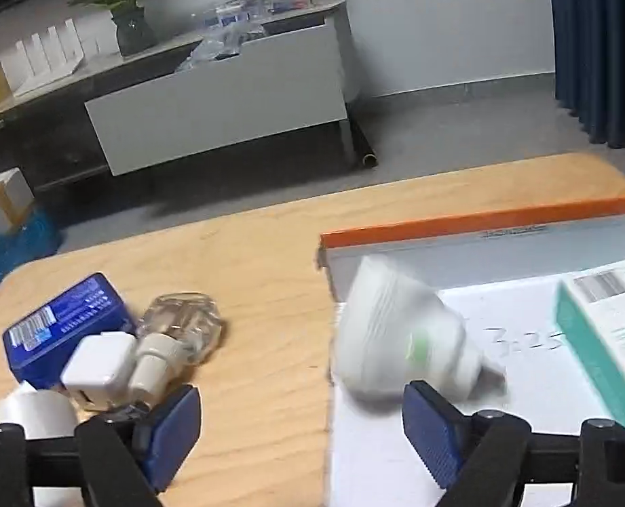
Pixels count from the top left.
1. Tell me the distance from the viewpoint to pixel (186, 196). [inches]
56.8
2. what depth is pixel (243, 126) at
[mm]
1161
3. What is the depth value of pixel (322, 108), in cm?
115.0
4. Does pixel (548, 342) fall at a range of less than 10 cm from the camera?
no
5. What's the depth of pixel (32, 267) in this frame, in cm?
44.3
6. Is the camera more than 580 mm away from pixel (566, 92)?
yes
